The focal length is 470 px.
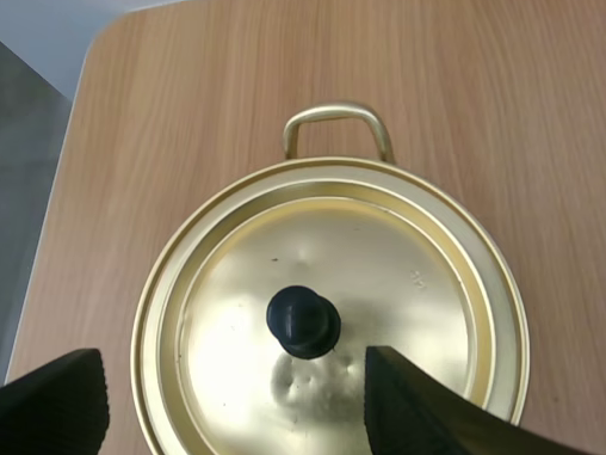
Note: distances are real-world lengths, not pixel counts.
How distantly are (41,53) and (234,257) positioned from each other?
40.8 centimetres

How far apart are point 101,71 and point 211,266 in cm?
27.9

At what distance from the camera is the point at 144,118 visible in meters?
0.376

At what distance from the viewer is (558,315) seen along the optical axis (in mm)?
248

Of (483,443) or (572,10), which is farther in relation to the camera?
(572,10)

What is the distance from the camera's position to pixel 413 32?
0.343 metres

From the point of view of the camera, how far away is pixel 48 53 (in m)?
0.484

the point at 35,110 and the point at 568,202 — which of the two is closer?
the point at 568,202

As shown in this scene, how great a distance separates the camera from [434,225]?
20.9 cm

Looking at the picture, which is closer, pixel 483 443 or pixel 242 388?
pixel 483 443

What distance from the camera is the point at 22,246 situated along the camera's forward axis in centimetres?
136.9

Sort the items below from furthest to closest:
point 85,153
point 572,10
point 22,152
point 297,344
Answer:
point 22,152
point 85,153
point 572,10
point 297,344

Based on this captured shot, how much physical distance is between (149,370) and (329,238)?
10.7cm

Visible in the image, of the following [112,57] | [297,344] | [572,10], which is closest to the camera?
[297,344]

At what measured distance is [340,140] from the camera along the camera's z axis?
323 millimetres

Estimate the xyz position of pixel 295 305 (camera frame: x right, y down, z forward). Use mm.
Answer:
(-3, 30, 176)

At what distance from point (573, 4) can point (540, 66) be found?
0.173 feet

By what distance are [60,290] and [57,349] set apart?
43 millimetres

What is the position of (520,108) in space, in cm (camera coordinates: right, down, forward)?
(13.7, -7.5, 30.0)

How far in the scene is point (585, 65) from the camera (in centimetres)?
30.1

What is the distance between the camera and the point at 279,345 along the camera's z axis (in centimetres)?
19.8

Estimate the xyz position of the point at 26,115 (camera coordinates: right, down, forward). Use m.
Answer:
(-0.956, -0.389, 1.577)

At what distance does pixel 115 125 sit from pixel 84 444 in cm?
33.2
